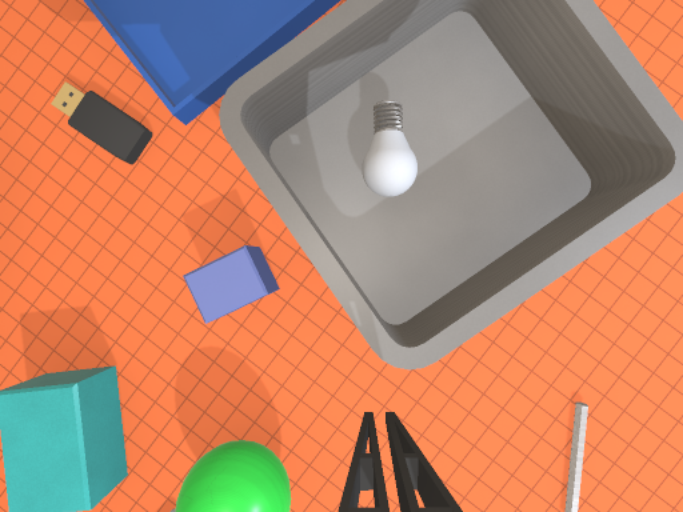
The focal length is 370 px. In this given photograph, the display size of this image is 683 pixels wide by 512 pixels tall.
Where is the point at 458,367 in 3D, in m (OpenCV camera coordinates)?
(0.051, 0.049, 0.162)

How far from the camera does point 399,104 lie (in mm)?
147

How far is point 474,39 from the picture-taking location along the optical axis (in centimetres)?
16.0

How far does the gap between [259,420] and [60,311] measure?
0.340 ft

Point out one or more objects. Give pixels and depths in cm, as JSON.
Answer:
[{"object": "plug", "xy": [103, 123], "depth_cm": 16.1}, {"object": "block", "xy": [231, 282], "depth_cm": 14.1}, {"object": "tray", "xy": [487, 142], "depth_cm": 15.9}, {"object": "bulb", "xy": [388, 154], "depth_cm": 13.9}, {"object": "ball", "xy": [236, 480], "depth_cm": 13.0}]

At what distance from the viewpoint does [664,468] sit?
158mm

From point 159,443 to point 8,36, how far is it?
0.655ft

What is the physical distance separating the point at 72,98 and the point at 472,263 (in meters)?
0.19

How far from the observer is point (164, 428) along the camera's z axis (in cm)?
16.6

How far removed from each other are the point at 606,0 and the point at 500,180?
92 millimetres

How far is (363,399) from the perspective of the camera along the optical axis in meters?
0.16

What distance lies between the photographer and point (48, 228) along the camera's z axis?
0.17 metres

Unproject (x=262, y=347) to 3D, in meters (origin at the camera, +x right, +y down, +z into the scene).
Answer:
(-0.036, 0.041, 0.165)

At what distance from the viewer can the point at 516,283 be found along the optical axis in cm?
11.7

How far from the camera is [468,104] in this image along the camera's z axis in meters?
0.16
